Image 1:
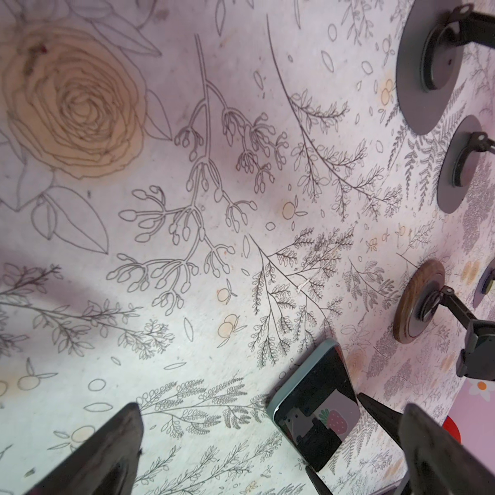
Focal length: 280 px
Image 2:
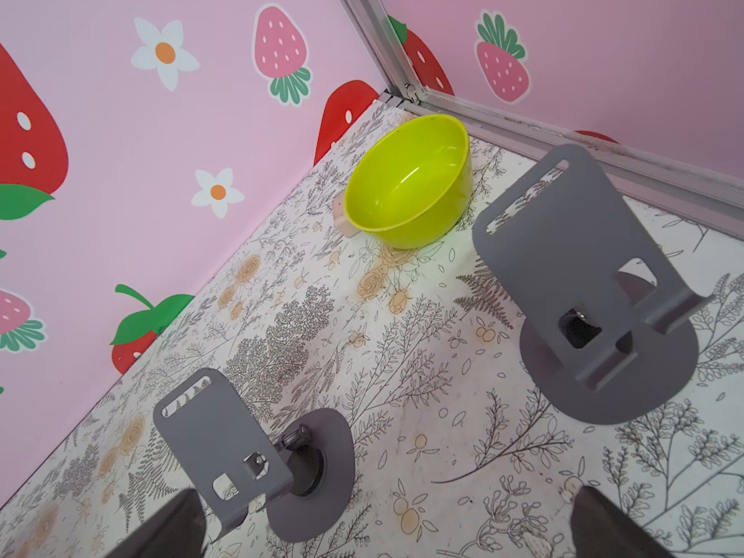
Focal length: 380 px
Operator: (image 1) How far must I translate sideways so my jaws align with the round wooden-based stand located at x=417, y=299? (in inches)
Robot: 5.9 inches to the right, roughly.
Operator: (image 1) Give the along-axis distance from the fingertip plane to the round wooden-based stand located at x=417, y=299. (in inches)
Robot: Something like 6.8 inches.
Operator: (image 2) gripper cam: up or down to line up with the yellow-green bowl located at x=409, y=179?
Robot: Should be up.
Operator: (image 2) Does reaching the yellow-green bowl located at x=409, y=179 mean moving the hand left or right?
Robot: I'd say right.
